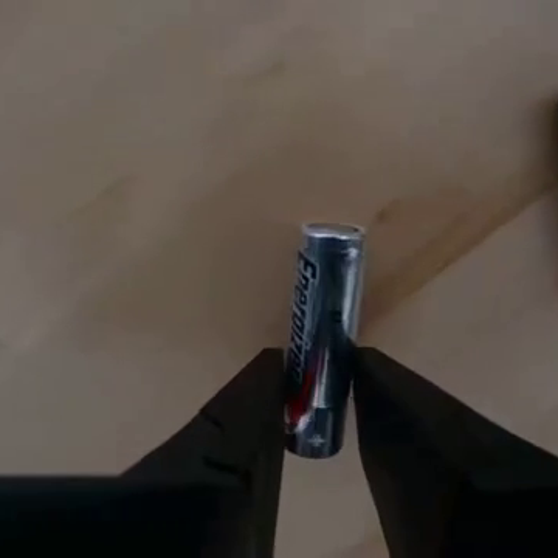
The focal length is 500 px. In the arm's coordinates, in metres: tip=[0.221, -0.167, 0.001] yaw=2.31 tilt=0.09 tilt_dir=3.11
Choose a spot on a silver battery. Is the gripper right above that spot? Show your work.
Silver battery: at (321, 360)
Going straight down, the gripper lands at: (314, 370)
Error right in the picture ≈ -0.001 m
Error up in the picture ≈ 0.009 m
Picture right, in the arm's axes = (cos(yaw), sin(yaw)) = (cos(2.31), sin(2.31)) = (-0.674, 0.739)
Picture up, in the arm's axes = (-sin(yaw), cos(yaw)) = (-0.739, -0.674)
Move = error right * picture right + error up * picture up = -0.001 * (-0.674, 0.739) + 0.009 * (-0.739, -0.674) = (-0.006, -0.007) m
New position = tip + move = (0.221, -0.167) + (-0.006, -0.007) = (0.215, -0.174) m
Length of the move = sqrt((-0.006)^2 + (-0.007)^2) = 0.009 m
Lined up (within 0.02 m)? 0.009 < 0.02, so yes
